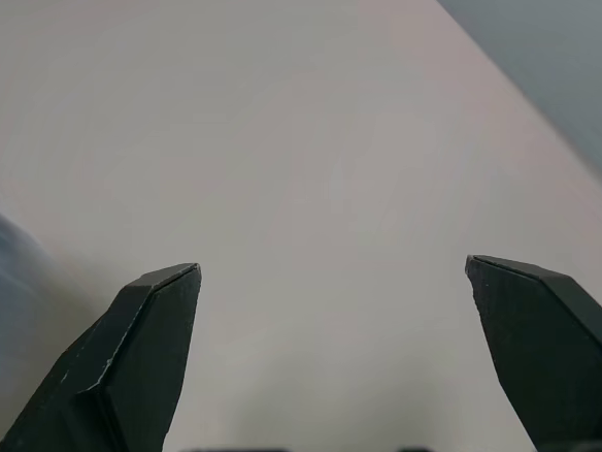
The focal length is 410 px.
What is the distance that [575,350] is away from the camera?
6.7 centimetres

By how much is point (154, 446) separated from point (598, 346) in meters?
0.076

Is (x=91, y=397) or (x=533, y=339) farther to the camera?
(x=533, y=339)

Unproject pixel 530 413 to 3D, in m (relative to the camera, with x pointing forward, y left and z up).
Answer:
(0.078, -0.044, -0.036)

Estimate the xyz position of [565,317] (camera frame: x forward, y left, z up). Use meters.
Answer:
(0.070, -0.045, -0.016)

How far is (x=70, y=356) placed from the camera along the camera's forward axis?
0.199ft

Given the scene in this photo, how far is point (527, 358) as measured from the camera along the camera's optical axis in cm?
7.9

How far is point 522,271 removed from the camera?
0.083 metres

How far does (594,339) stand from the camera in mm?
64

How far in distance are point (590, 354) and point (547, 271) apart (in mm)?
21

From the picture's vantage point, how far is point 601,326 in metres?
0.067

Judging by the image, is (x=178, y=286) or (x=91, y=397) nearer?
(x=91, y=397)

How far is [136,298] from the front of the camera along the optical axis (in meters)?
0.072

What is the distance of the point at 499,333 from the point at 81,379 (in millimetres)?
82

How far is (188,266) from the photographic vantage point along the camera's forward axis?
0.324 feet

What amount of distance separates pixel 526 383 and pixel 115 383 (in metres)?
0.075

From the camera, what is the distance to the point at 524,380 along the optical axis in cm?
8.0

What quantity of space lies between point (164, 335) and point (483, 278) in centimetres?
7.3

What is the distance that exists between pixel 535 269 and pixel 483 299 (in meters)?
0.016

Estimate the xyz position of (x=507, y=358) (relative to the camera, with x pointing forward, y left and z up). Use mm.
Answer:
(86, -44, -28)
